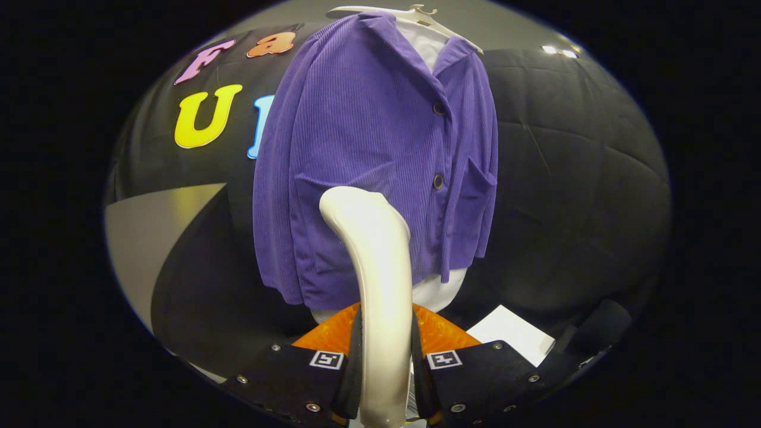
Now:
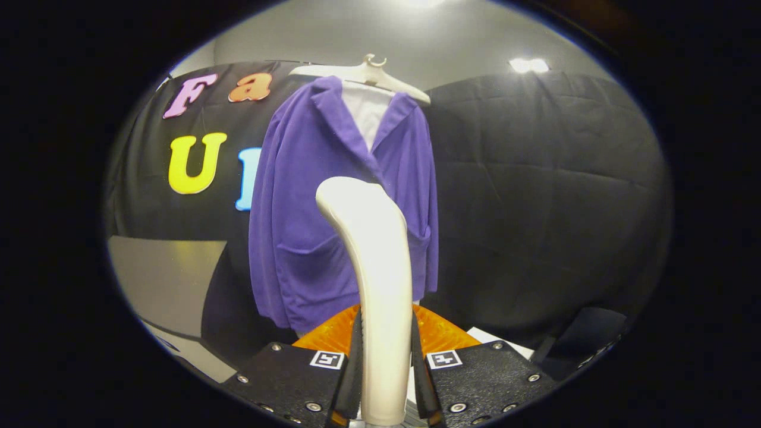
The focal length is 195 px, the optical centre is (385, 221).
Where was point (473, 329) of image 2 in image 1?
[499, 309]
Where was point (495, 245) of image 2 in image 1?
[537, 215]
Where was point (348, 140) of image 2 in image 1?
[407, 57]
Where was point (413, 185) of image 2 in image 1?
[478, 122]
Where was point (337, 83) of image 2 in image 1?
[390, 14]
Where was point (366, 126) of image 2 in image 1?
[424, 54]
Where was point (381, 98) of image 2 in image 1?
[437, 37]
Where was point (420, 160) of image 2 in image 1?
[483, 99]
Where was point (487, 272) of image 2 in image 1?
[525, 245]
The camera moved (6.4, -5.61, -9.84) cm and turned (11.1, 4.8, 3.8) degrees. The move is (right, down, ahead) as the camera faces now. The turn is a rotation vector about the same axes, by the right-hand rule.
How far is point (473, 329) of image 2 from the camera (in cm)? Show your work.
Same point in image 1: (499, 309)
Lens distortion: too large to triangulate
Depth by eye: about 69.0 cm
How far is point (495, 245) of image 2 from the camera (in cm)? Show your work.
Same point in image 1: (537, 215)
Lens distortion: too large to triangulate
Depth by eye: about 69.1 cm
